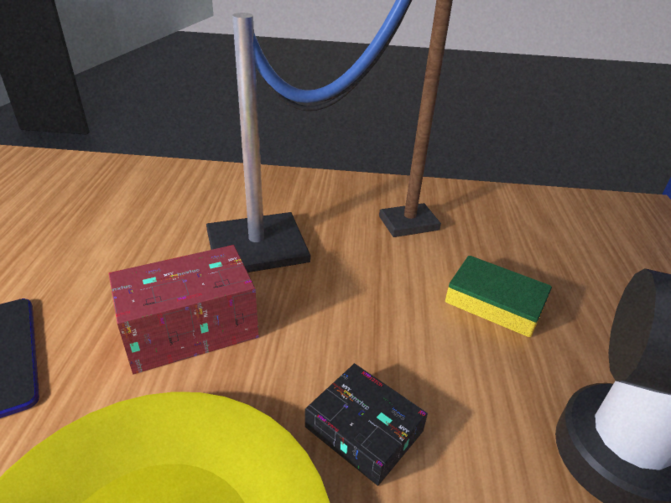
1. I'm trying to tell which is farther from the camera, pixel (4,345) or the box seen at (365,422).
Of pixel (4,345) and the box seen at (365,422), the more remote from the camera is pixel (4,345).
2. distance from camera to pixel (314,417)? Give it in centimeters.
The distance between the lens and pixel (314,417) is 43.0 centimeters.
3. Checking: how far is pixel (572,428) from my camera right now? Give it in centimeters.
The depth of pixel (572,428) is 42.4 centimeters.
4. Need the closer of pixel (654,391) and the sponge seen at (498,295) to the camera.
Looking at pixel (654,391) and the sponge seen at (498,295), the camera sits closer to pixel (654,391).
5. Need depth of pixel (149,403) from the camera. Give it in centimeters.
The distance from the camera to pixel (149,403) is 43.8 centimeters.
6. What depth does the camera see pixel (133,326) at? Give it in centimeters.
Pixel (133,326) sits 45.5 centimeters from the camera.
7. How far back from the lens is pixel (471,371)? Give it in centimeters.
From the viewpoint of this photo, pixel (471,371) is 50.9 centimeters away.
